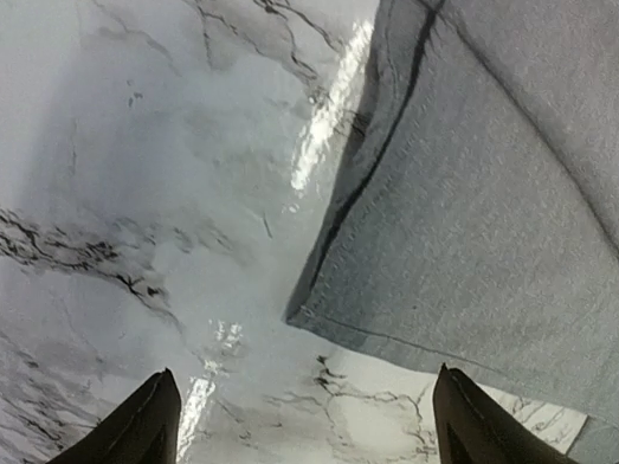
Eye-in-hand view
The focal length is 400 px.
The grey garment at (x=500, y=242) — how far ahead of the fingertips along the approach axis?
6.2 centimeters.
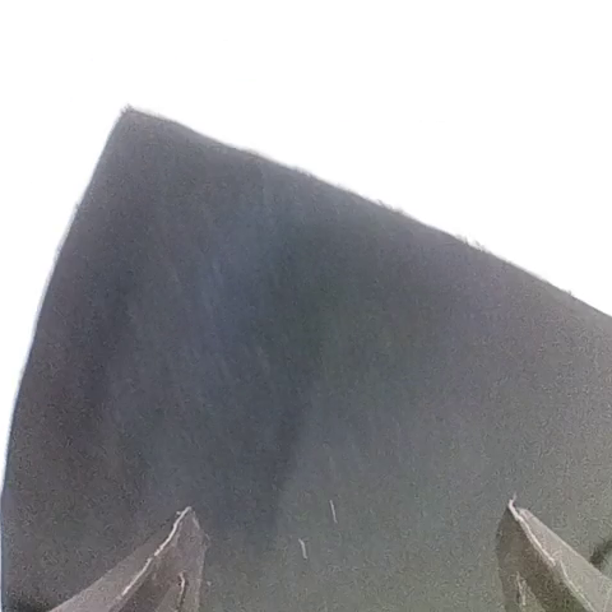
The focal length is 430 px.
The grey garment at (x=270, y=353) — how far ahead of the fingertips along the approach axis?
10.5 centimeters.
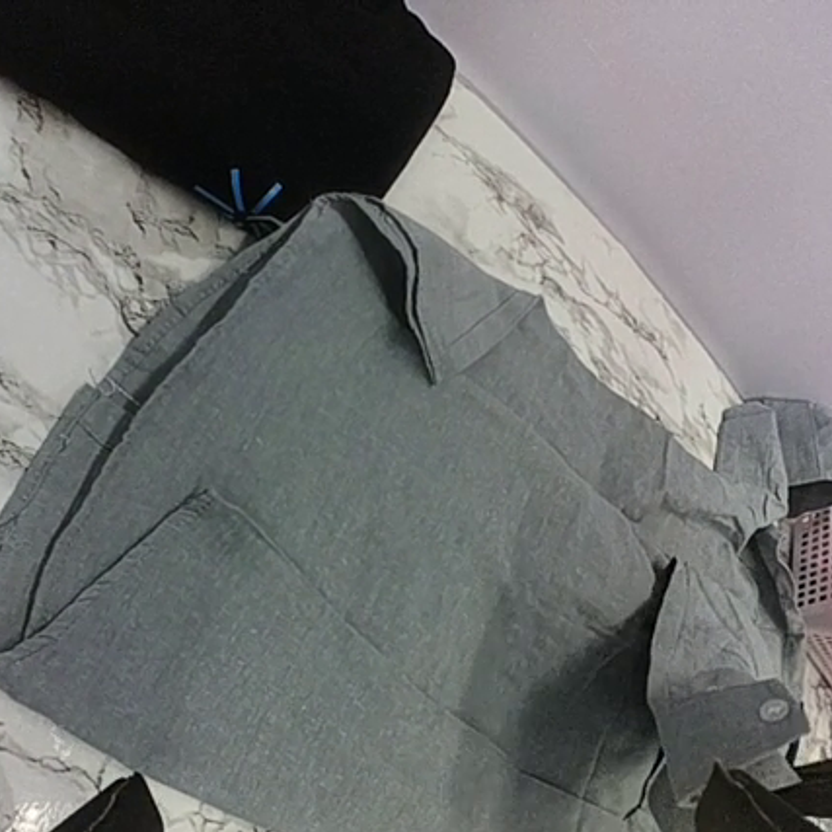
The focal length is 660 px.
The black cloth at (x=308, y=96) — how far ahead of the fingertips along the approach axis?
28.7 centimeters.
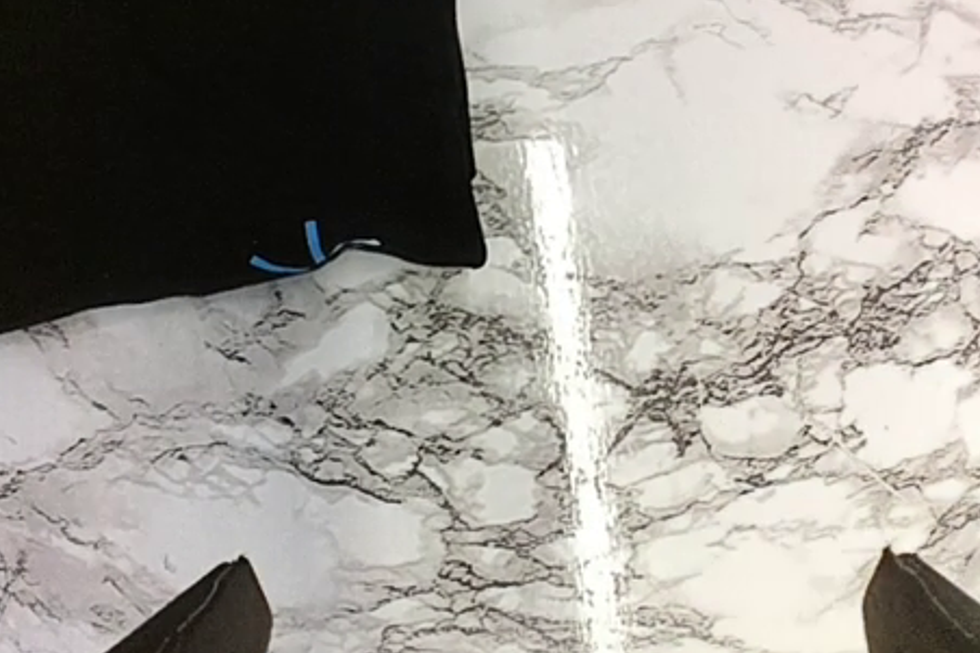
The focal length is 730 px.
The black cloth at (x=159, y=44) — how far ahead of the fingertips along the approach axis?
15.6 centimeters.
